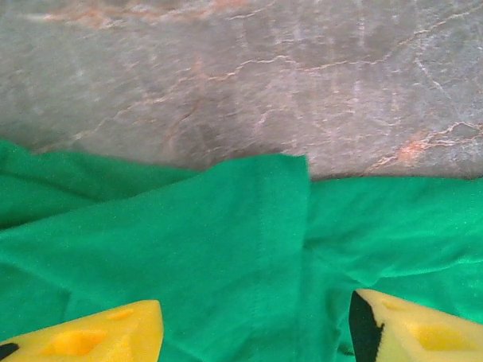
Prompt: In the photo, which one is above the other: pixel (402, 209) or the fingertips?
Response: pixel (402, 209)

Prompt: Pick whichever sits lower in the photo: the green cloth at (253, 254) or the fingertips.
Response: the fingertips

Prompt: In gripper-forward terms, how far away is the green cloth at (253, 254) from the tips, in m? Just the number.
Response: 0.052

